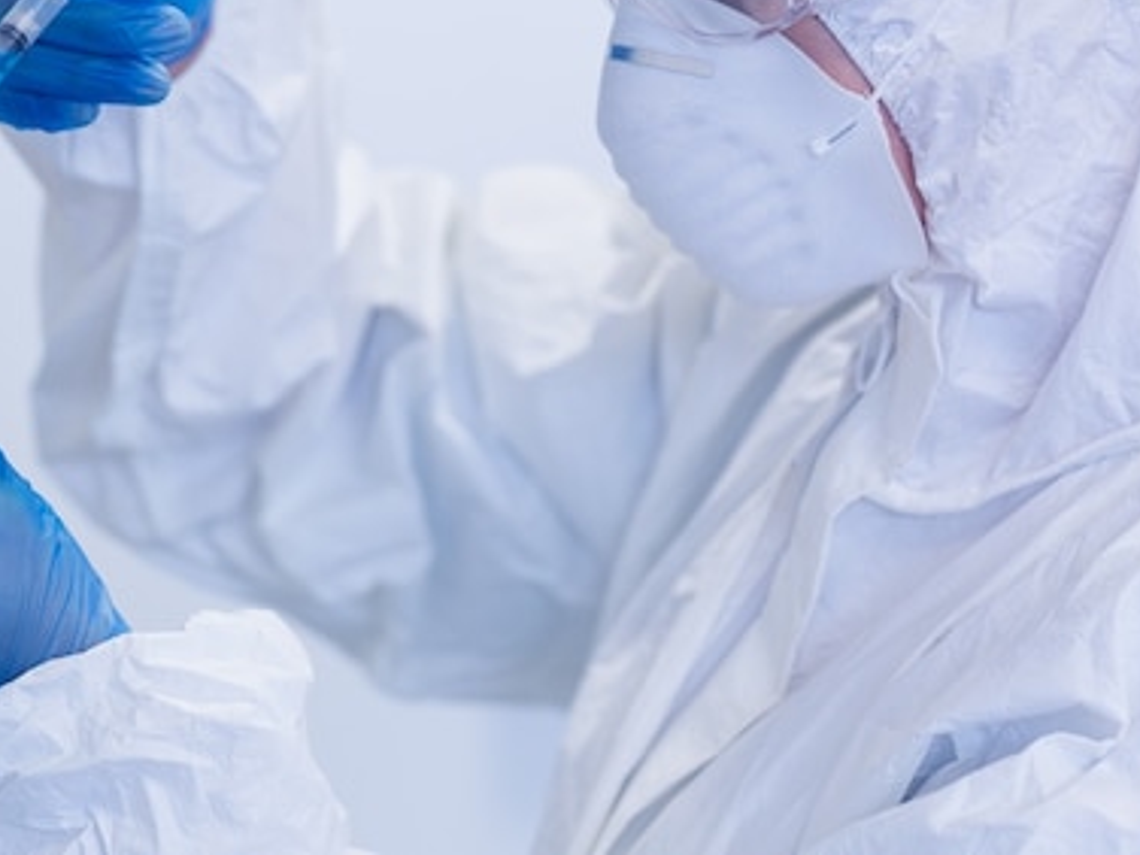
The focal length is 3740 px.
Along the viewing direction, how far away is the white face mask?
I'd estimate 1.23 m.

